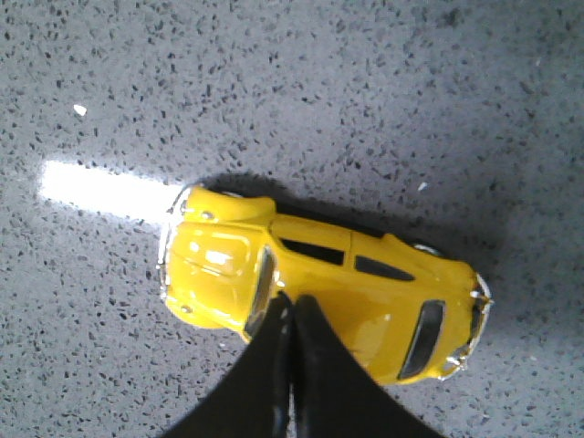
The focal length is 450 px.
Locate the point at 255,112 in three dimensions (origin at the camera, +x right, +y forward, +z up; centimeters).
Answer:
(-1.4, 15.7, 3.4)

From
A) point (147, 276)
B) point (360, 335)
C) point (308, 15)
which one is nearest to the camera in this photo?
point (360, 335)

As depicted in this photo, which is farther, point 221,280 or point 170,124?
point 170,124

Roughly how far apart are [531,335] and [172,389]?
138 millimetres

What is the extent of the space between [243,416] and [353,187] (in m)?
0.102

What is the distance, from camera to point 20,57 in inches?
6.39

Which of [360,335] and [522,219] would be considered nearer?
[360,335]

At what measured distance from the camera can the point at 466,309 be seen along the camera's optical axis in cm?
13.8

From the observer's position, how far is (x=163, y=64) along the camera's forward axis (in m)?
0.157

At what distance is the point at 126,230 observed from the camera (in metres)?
0.171

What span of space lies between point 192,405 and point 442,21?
0.170 meters

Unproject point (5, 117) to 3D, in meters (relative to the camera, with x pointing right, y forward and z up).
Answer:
(-0.107, 0.167, 0.034)

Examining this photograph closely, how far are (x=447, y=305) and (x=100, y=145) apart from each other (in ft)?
0.433

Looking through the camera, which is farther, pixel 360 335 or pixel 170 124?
pixel 170 124

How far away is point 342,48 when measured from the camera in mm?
150

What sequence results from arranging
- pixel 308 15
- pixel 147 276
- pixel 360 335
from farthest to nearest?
pixel 147 276, pixel 308 15, pixel 360 335

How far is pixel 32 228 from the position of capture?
0.175 meters

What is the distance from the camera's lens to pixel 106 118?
6.42 inches

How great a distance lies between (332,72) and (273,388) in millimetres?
109

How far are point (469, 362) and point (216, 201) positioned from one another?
10.9cm

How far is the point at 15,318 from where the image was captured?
0.183 m

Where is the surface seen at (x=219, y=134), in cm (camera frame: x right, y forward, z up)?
(-2.7, 16.0, 2.7)

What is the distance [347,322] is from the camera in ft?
0.417
